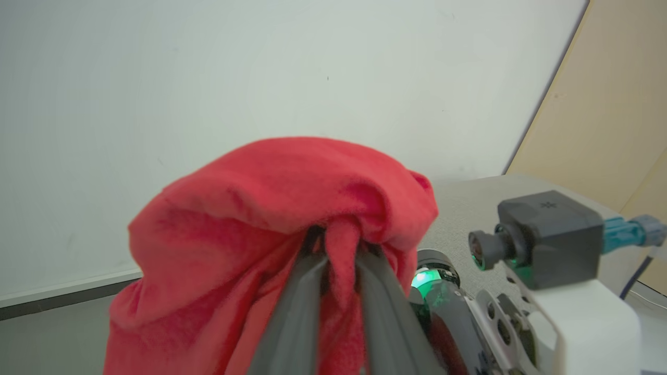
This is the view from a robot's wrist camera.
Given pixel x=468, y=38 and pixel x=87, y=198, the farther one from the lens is pixel x=468, y=38.
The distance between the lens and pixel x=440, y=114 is 1032 millimetres.
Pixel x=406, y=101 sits 898 millimetres from the camera.
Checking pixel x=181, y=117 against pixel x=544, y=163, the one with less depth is pixel x=181, y=117.
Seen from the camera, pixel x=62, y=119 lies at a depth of 447 millimetres.
